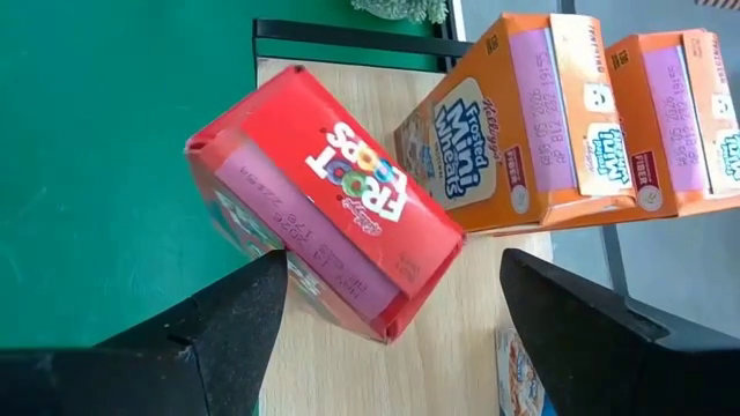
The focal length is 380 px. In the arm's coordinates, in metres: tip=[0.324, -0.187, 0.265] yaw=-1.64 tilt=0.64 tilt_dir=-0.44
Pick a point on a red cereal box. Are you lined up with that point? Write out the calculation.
Red cereal box: pixel (324, 231)
Spot straight below the gripper: (404, 273)
Error right in the picture ≈ -0.024 m
Error up in the picture ≈ 0.010 m
Picture right, in the arm's axes = (cos(yaw), sin(yaw)) = (cos(-1.64), sin(-1.64)) = (-0.069, -0.998)
Picture up, in the arm's axes = (-sin(yaw), cos(yaw)) = (0.998, -0.069)
Move = error right * picture right + error up * picture up = -0.024 * (-0.069, -0.998) + 0.010 * (0.998, -0.069) = (0.012, 0.023) m
Goal = tip + move = (0.324, -0.187) + (0.012, 0.023) = (0.336, -0.164) m
Length of the move = sqrt(0.012^2 + 0.023^2) = 0.026 m
Lined up (within 0.02 m)? 0.026 >= 0.02, so no
